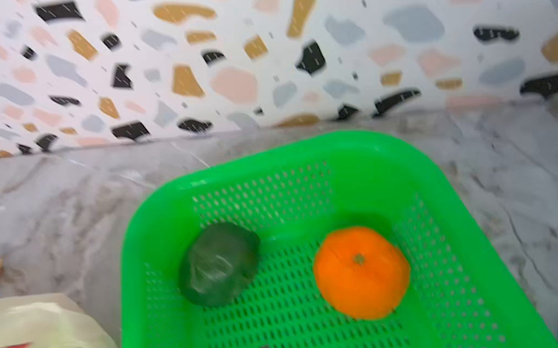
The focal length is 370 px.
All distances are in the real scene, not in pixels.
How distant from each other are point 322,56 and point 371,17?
5.9 cm

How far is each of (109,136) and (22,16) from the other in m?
0.205

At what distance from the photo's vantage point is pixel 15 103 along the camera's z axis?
1.481ft

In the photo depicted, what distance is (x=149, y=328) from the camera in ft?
0.962

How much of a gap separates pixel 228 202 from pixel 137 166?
0.189 meters

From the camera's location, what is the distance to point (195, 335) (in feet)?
1.171

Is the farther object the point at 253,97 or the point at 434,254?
the point at 253,97

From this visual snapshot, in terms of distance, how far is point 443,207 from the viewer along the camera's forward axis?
0.314 meters

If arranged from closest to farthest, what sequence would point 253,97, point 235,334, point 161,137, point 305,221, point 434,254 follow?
1. point 434,254
2. point 235,334
3. point 305,221
4. point 253,97
5. point 161,137

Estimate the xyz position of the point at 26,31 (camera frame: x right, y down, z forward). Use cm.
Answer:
(-29.5, -15.9, 36.9)

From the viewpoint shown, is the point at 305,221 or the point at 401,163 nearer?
the point at 401,163

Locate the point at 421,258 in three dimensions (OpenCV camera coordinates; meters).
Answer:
(0.106, 0.063, 0.342)

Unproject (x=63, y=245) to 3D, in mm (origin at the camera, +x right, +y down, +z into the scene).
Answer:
(-272, 88, 419)

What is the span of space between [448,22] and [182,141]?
0.318m

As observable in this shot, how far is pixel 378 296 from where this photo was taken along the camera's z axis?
0.322 m

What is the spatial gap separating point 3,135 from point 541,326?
642 mm

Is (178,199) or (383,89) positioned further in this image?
(383,89)

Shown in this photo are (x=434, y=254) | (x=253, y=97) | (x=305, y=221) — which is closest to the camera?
(x=434, y=254)

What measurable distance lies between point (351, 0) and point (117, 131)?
346 millimetres

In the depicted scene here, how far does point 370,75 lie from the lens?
46.6 cm

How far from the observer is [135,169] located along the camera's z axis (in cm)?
47.8

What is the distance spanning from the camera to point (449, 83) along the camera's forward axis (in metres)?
0.483

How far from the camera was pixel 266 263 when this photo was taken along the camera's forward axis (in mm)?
392
